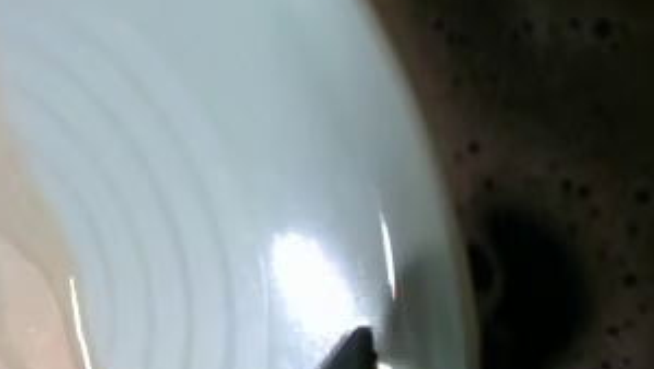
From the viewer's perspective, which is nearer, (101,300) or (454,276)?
(454,276)

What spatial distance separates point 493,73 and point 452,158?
0.01 meters

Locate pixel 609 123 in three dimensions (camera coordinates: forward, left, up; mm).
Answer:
(86, -36, 8)

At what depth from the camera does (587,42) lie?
8.5cm

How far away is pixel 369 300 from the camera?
10.6cm

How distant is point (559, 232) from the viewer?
92mm

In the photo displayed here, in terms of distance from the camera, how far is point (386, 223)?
102 millimetres

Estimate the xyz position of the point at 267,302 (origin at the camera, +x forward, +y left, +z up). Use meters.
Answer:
(0.115, 0.009, -0.018)

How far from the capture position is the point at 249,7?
102mm

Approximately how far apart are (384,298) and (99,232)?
5.1cm

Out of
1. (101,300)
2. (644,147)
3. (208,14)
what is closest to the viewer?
(644,147)

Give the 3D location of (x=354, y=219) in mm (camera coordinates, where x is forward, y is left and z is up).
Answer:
(104, -4, -5)

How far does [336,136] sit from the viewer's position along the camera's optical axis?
0.10 m

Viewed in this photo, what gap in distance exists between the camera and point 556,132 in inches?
3.51

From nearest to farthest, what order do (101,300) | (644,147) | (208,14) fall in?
1. (644,147)
2. (208,14)
3. (101,300)

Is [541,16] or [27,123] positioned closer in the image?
[541,16]

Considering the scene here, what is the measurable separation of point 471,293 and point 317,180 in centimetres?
2.8

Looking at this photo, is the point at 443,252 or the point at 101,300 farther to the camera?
the point at 101,300

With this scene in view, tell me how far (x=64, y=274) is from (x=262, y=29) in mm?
58

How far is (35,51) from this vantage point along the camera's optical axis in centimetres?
12.0

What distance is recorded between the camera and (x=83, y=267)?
127 mm
